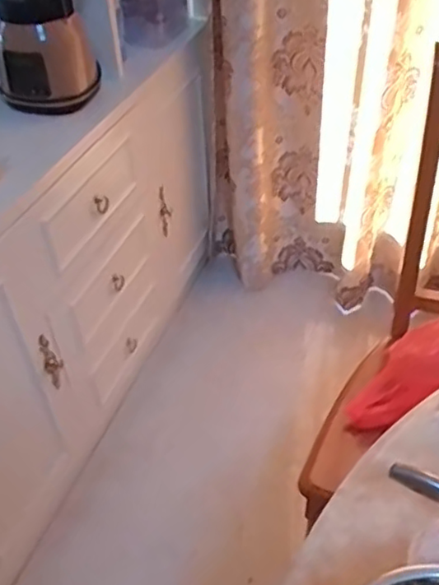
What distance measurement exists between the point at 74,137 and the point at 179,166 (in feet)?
1.68

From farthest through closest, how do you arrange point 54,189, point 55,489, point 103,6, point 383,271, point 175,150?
point 383,271 > point 175,150 > point 55,489 > point 103,6 > point 54,189

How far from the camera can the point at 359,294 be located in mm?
1850

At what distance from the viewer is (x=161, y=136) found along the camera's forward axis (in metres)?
1.52

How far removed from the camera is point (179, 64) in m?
1.49

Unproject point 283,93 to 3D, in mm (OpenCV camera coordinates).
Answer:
(172, -534, 1609)

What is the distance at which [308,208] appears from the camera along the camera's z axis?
1842 millimetres

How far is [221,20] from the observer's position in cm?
143.9

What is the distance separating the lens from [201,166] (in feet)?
5.85

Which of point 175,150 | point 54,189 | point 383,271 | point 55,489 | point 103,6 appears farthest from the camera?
point 383,271

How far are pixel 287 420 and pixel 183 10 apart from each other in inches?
43.34

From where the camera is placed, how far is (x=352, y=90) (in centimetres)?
153.1

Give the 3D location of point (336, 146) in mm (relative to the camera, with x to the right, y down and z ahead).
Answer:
(326, -409, 1668)

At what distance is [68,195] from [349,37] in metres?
0.79

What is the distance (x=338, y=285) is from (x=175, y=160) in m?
0.62

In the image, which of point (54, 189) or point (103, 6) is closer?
point (54, 189)

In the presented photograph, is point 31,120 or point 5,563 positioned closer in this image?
point 31,120

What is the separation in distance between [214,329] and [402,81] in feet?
2.93

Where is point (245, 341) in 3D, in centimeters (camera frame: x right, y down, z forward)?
(7.9, 14.4, 181.2)

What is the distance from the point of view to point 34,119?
1.17 meters

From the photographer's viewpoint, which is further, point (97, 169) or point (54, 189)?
point (97, 169)

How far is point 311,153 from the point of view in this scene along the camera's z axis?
1.73 metres

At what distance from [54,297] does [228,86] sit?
0.71 metres
